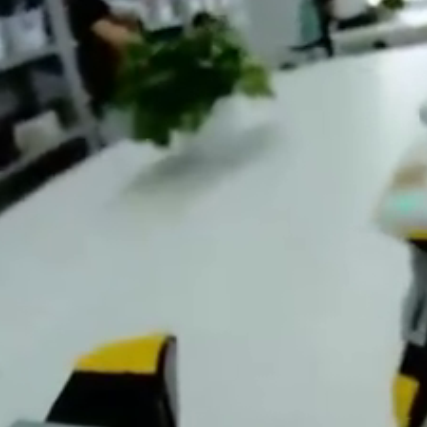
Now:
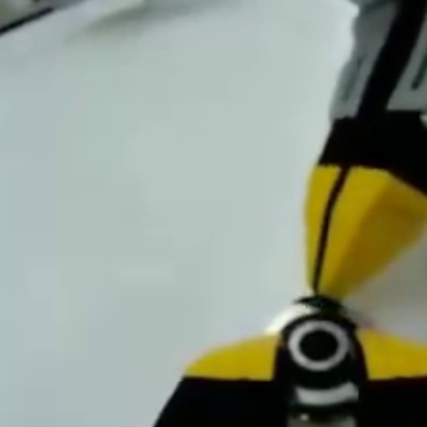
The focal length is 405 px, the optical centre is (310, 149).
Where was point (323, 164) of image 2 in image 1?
[403, 374]
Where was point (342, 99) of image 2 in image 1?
[411, 328]
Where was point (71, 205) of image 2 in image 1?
[208, 399]
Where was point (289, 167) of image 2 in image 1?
[369, 350]
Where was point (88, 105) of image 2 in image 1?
[180, 294]
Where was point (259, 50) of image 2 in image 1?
[313, 217]
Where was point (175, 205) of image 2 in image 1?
[293, 393]
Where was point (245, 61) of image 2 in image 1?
[306, 234]
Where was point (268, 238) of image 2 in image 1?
[367, 410]
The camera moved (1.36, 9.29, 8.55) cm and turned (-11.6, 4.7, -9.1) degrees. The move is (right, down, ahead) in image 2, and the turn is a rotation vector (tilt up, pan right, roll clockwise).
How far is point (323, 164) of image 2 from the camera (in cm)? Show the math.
Match in image 1: (403, 374)
Lens distortion: too large to triangulate
Depth ≈ 16.0 cm
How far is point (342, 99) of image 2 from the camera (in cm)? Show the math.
Match in image 1: (411, 328)
Lens distortion: too large to triangulate
Depth ≈ 17.4 cm
